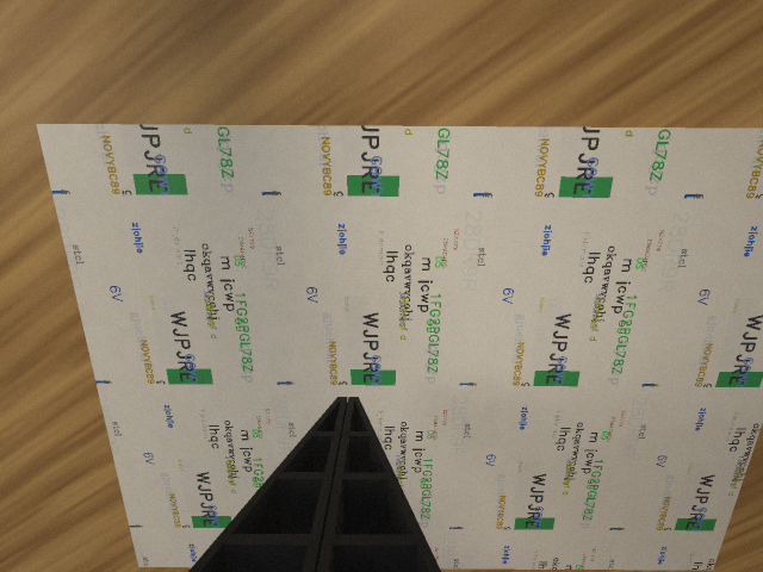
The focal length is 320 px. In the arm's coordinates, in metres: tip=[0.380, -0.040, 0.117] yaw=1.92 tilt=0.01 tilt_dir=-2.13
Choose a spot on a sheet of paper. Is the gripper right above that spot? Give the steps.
Sheet of paper: at (439, 303)
Spot straight below the gripper: (355, 376)
Error right in the image: about 0.034 m
Error up in the image: about 0.033 m
Image right, in the arm's axes = (cos(yaw), sin(yaw)) = (cos(1.92), sin(1.92)) = (-0.342, 0.940)
Image up, in the arm's axes = (-sin(yaw), cos(yaw)) = (-0.940, -0.342)
Move = error right * image right + error up * image up = 0.034 * (-0.342, 0.940) + 0.033 * (-0.940, -0.342) = (-0.043, 0.021) m
Target = tip + move = (0.380, -0.040) + (-0.043, 0.021) = (0.337, -0.019) m
Length of the move = sqrt((-0.043)^2 + 0.021^2) = 0.048 m
Lined up (within 0.02 m)? 0.048 >= 0.02, so no
